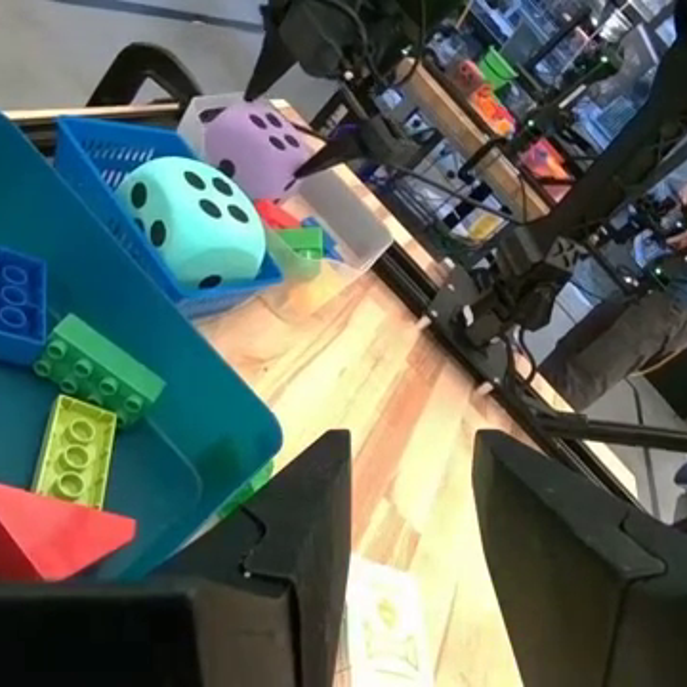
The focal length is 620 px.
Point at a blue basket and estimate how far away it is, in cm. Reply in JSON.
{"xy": [104, 149], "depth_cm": 43.4}
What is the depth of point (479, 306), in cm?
73.5
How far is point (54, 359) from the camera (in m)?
0.33
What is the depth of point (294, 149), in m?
0.55
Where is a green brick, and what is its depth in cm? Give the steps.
Position in the image: (90, 369)
Edges: (49, 339), (144, 409)
Size in the image = √((144 − 49)² + (409 − 339)²) = 118 px
Actual size ≈ 6.1 cm
Depth = focal length × actual size / size in the image = 620 × 6.1 / 118 = 32.1 cm
